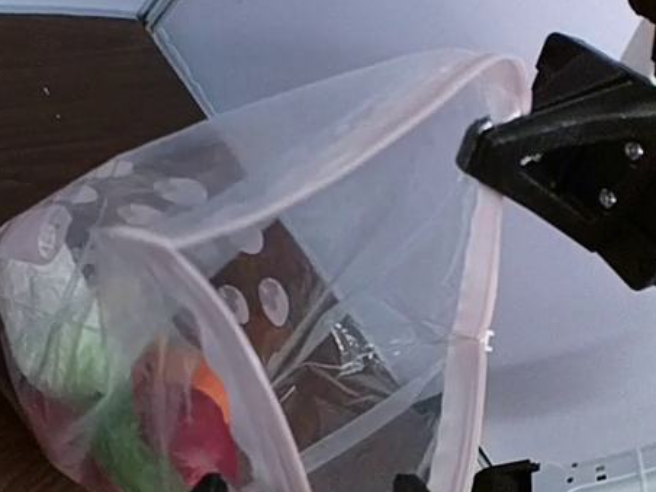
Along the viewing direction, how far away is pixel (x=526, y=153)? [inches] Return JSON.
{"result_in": 5.4}
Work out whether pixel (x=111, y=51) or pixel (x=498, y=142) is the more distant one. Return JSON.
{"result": "pixel (x=111, y=51)"}
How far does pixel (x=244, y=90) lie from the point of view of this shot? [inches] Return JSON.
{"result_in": 25.4}
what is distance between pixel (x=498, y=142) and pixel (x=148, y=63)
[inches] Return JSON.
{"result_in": 22.0}
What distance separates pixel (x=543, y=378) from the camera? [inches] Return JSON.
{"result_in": 23.3}
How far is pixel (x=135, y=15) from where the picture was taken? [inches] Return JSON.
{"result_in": 25.1}
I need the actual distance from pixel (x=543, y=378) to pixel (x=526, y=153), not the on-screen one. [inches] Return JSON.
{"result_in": 21.5}
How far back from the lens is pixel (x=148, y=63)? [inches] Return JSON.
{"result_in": 22.5}
